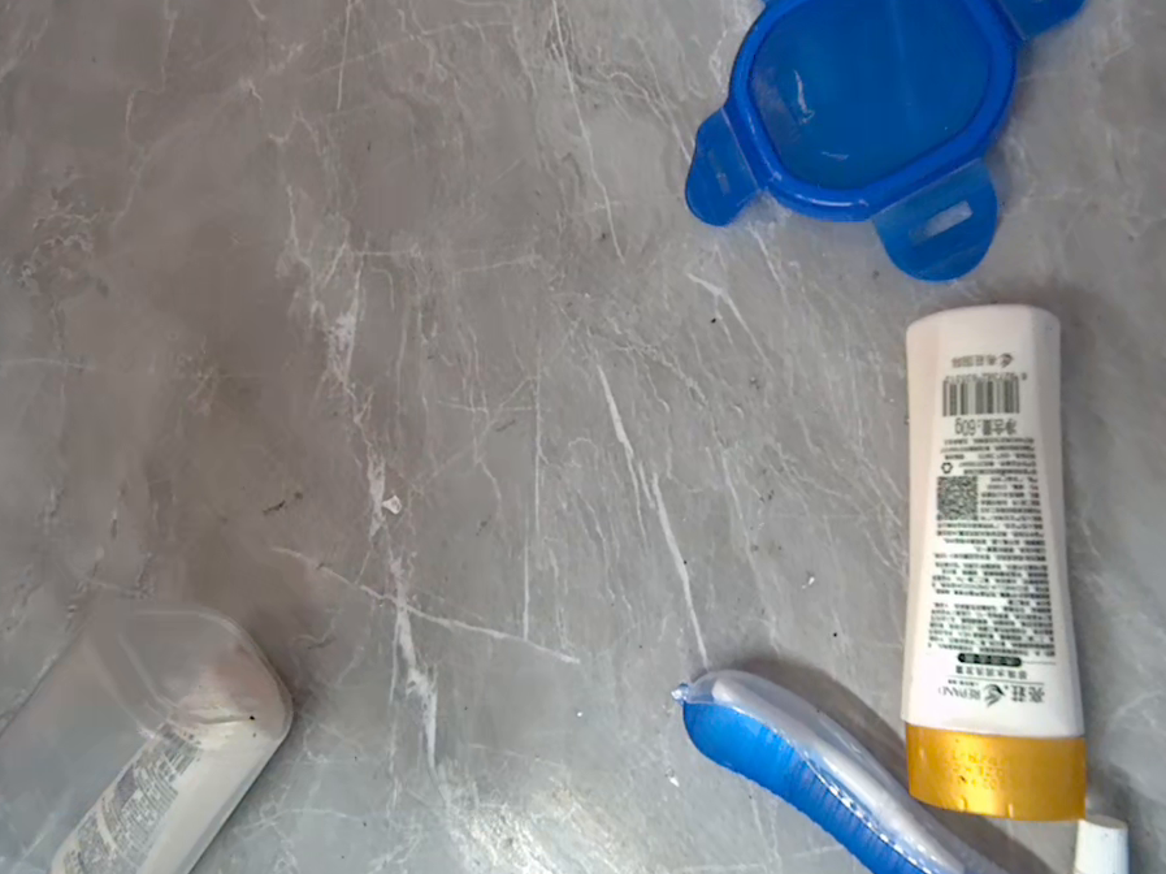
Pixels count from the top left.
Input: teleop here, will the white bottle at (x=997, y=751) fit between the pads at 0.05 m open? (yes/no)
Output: Yes.
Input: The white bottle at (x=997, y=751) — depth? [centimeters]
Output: 21 cm.
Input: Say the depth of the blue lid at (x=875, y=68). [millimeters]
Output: 265 mm.
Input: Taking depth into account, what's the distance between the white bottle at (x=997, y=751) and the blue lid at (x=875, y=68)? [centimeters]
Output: 18 cm.
